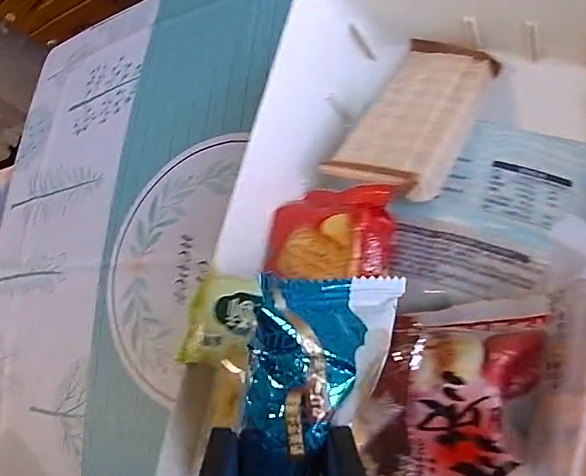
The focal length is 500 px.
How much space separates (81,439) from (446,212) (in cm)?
33.8

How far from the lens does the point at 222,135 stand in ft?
1.258

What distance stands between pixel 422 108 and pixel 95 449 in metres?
0.351

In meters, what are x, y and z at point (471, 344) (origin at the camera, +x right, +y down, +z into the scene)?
(0.070, 0.040, 0.183)

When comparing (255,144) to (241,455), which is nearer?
(241,455)

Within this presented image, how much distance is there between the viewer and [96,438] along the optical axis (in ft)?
1.189

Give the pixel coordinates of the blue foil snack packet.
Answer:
(290, 403)

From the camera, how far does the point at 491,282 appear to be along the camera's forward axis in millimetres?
229

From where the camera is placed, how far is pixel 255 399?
0.382 ft

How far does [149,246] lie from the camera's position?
1.271 ft

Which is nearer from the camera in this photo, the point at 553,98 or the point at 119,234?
the point at 553,98

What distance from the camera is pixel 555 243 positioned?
0.163 metres

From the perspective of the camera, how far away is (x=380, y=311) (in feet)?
0.452

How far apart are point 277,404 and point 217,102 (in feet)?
1.066

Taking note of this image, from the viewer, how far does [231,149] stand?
0.375 metres

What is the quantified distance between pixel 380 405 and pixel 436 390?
0.024 m

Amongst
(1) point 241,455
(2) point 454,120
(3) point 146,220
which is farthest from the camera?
(3) point 146,220

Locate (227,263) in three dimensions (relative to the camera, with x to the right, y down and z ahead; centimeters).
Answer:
(-3.2, 1.2, 24.3)
